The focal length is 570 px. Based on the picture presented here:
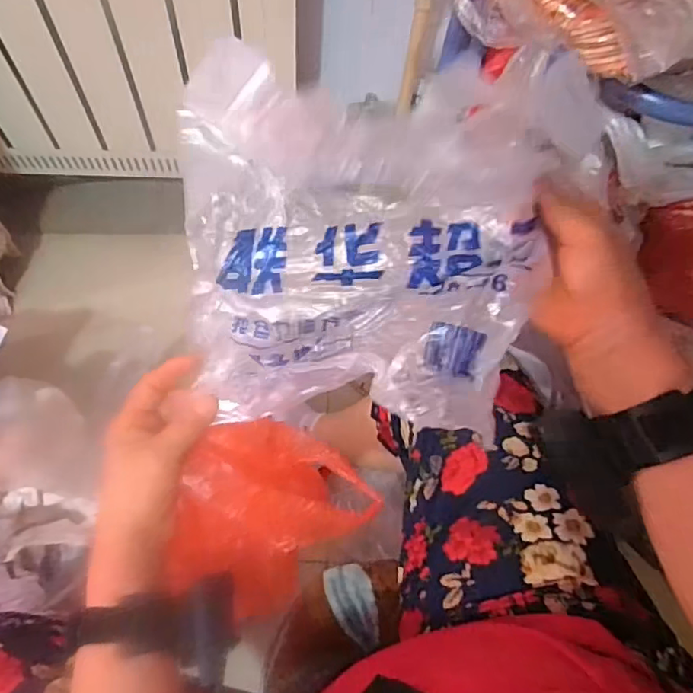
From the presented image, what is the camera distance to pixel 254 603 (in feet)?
1.551

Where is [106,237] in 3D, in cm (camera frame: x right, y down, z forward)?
(-53.4, -24.3, 119.6)

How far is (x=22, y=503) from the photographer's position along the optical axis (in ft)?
2.156

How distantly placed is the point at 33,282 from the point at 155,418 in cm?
80.9

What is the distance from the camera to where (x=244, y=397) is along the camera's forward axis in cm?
41.7

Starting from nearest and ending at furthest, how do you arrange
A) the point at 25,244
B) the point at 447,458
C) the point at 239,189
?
the point at 239,189 < the point at 447,458 < the point at 25,244

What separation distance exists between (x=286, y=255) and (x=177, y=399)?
141 mm

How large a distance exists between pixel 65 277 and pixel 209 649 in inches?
35.75

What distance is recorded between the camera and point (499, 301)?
1.171 feet

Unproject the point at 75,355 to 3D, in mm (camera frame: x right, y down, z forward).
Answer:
(-490, 15, 974)

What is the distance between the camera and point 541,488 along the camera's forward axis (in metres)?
0.516

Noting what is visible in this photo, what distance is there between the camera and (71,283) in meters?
1.078

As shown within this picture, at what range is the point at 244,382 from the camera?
41.4 centimetres

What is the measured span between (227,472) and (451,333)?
0.192 metres

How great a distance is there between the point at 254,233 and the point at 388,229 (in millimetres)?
93

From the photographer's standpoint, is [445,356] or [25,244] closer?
[445,356]

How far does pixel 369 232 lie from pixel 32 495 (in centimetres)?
55.3

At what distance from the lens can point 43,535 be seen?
668 mm

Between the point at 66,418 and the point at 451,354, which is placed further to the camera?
the point at 66,418

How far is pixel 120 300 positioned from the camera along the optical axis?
3.589 feet

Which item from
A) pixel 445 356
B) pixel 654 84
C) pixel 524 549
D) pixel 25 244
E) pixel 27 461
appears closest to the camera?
pixel 445 356

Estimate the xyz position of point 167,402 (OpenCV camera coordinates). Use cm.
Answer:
(-14.0, 4.3, 43.0)

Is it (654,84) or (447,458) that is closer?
(654,84)
